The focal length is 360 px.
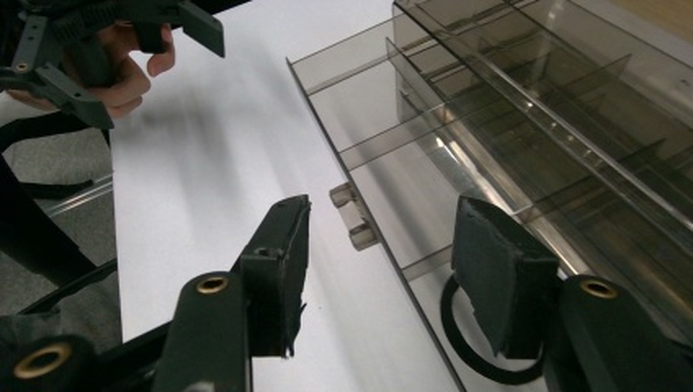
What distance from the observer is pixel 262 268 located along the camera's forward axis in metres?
0.066

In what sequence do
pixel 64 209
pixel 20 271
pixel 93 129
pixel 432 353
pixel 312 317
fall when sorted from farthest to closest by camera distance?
pixel 93 129 > pixel 64 209 > pixel 20 271 > pixel 312 317 > pixel 432 353

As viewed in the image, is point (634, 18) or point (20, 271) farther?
point (20, 271)

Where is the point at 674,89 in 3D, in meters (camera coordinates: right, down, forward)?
(0.202, -0.066, 0.218)

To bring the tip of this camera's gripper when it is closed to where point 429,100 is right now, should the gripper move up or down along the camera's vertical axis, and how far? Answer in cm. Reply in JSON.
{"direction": "up", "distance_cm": 7.1}

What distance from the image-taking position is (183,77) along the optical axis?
398 mm

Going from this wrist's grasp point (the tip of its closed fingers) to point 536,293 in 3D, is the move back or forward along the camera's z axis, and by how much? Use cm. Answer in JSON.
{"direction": "back", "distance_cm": 4.3}

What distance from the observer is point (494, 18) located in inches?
9.93

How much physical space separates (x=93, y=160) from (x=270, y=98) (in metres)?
1.373

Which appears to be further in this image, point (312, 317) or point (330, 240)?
point (330, 240)

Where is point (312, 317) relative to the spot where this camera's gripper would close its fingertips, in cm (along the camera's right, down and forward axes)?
(-3.0, 7.2, 11.7)

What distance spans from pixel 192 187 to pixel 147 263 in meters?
0.073

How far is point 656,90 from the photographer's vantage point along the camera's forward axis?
22.6cm

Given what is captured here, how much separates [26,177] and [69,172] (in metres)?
0.190

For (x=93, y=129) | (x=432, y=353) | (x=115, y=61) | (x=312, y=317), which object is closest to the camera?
(x=432, y=353)

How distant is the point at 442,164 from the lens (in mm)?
265

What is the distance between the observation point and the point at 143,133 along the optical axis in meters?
0.358

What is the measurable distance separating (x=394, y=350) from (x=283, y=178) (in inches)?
6.26

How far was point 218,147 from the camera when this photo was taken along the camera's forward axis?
0.329 metres

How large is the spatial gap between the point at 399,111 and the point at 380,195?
75 millimetres

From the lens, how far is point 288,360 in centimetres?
21.8

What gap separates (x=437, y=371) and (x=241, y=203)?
18.9cm

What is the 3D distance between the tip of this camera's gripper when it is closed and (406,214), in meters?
0.151

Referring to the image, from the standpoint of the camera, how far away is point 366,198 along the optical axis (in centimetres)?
27.3

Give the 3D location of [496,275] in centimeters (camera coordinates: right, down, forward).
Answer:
(3.2, 1.7, 7.7)

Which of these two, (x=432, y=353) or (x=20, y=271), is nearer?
(x=432, y=353)

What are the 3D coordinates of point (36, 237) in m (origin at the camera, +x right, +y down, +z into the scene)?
(-0.386, 0.052, 0.440)
